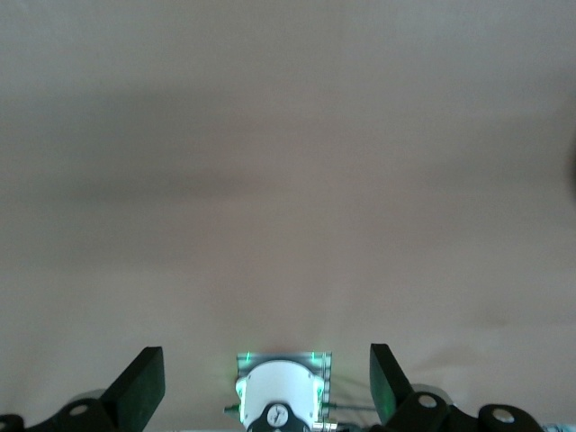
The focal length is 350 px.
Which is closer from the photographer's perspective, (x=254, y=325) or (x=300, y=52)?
(x=300, y=52)

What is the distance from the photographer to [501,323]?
0.67 metres

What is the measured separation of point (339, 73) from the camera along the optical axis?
1.500ft

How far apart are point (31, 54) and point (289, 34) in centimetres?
33.1

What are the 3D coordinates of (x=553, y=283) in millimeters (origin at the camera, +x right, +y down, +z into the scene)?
(477, 114, 626)

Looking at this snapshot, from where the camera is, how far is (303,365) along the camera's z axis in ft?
2.38

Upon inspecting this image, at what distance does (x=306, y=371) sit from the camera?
71.9cm

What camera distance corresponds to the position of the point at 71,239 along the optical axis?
0.57 m

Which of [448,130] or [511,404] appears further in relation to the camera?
[511,404]

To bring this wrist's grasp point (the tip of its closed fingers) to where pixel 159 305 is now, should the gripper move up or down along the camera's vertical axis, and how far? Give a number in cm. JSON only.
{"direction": "down", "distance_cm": 9.6}

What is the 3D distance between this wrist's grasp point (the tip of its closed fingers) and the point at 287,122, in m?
0.38

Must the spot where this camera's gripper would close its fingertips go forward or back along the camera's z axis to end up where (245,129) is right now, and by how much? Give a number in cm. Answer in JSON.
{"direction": "forward", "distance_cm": 32.7}

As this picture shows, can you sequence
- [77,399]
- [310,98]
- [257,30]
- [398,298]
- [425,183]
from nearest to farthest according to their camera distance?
[257,30] → [310,98] → [425,183] → [398,298] → [77,399]

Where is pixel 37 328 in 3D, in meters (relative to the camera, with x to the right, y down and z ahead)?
(-0.489, 0.209, 0.667)

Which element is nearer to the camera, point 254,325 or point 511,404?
point 254,325

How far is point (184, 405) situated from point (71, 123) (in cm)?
63.3

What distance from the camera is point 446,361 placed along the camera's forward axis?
721mm

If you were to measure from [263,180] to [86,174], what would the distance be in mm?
265

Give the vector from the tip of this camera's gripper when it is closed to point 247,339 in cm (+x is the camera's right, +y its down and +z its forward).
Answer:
(-7.6, 17.4, 52.2)

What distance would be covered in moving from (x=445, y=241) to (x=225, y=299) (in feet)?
1.30

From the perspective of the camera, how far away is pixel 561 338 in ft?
2.27

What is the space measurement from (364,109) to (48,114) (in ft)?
1.44

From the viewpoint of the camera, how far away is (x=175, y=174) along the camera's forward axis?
0.52 m

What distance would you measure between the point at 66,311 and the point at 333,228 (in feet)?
1.71

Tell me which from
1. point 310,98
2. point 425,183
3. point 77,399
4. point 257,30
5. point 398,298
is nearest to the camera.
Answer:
point 257,30

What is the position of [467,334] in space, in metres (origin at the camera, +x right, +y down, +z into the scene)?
(0.350, 0.226, 0.685)

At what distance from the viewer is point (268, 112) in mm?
480
